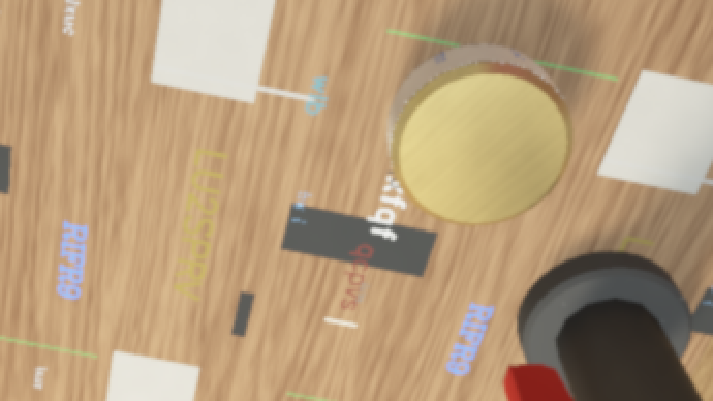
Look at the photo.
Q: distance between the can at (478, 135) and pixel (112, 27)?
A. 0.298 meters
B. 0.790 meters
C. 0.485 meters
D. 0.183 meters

D

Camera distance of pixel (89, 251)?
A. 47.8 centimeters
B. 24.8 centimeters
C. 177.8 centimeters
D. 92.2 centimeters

A

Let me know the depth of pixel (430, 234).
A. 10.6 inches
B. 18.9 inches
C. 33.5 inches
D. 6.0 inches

B

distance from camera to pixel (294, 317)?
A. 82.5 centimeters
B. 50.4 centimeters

B

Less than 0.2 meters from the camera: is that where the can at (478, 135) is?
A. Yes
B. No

B

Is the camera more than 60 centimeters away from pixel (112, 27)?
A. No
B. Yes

A

